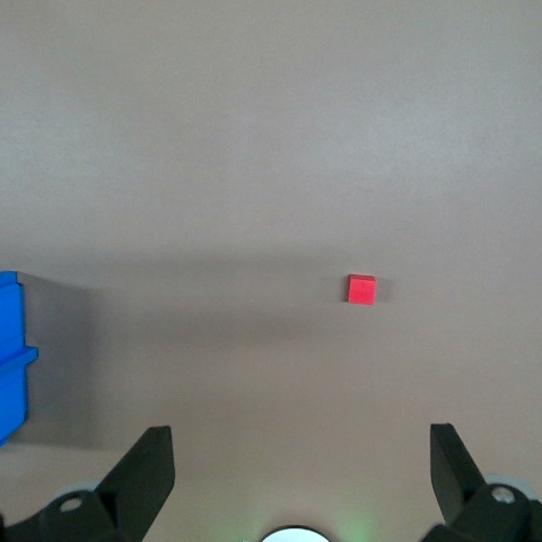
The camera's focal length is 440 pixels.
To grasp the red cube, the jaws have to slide right.
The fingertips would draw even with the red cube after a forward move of four hundred forty millimetres.
